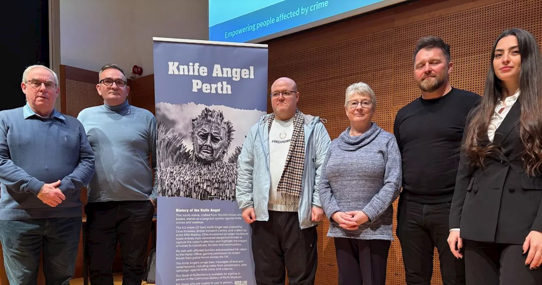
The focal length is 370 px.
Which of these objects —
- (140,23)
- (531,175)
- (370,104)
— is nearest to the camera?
(531,175)

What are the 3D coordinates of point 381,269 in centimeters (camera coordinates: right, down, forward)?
(63, 72, 212)

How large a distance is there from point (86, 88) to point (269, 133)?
338 cm

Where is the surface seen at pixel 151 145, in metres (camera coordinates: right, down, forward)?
(-0.93, 0.02, 2.90)

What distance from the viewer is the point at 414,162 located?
2.07 metres

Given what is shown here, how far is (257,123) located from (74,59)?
3.40 metres

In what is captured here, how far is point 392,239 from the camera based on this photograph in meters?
2.15

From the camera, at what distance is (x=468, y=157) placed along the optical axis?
1.70 m

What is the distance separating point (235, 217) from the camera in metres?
2.84

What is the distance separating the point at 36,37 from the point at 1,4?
0.46m

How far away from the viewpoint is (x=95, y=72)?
498 centimetres

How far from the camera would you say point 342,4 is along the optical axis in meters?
3.39

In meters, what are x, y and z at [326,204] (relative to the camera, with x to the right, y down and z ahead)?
(0.34, 0.37, 2.24)

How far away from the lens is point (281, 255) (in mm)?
2518

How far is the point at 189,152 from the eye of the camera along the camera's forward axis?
9.23 feet

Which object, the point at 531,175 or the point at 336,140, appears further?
the point at 336,140

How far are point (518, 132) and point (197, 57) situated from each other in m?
2.14

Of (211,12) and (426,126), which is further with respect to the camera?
(211,12)

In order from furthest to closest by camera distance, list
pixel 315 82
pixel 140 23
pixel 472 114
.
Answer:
pixel 140 23
pixel 315 82
pixel 472 114

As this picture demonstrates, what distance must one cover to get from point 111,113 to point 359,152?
1868mm

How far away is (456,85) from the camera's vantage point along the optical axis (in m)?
2.96

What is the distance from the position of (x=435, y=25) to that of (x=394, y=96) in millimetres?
661

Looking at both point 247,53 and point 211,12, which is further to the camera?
point 211,12
